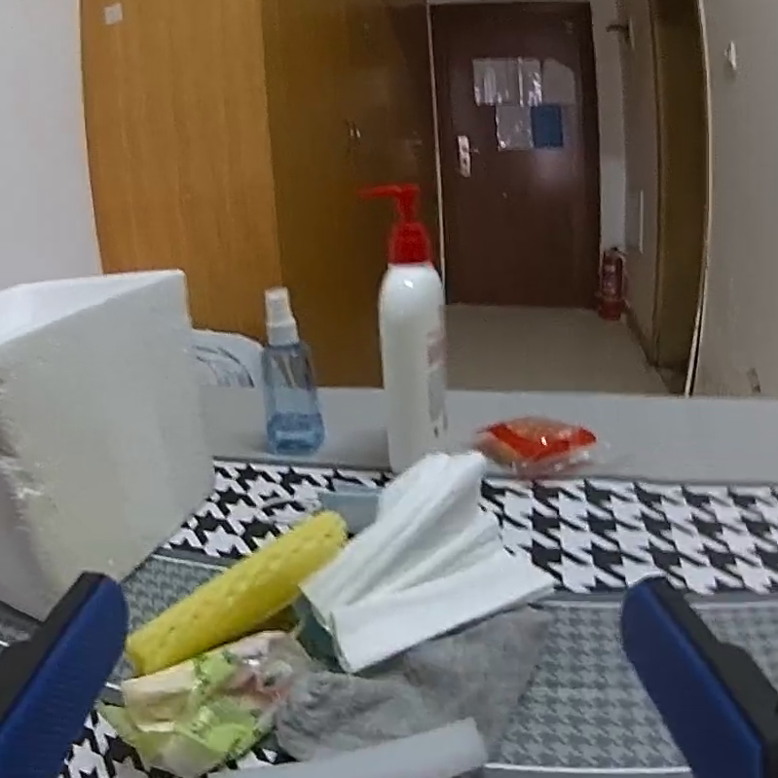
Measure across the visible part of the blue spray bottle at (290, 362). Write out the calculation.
True span ~ 12.9 cm
Edges: (287, 289), (296, 454)
Span in the image = sqrt((296 - 287)**2 + (454 - 289)**2) = 165 px
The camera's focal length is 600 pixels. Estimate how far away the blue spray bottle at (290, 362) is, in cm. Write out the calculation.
Depth = focal length * true span / span in the image = 600 * 12.9 / 165 = 46.9 cm
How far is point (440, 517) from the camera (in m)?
0.30
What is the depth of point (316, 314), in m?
1.74
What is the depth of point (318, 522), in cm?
27.2
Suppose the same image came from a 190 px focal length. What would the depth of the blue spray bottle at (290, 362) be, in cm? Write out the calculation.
Depth = focal length * true span / span in the image = 190 * 12.9 / 165 = 14.9 cm
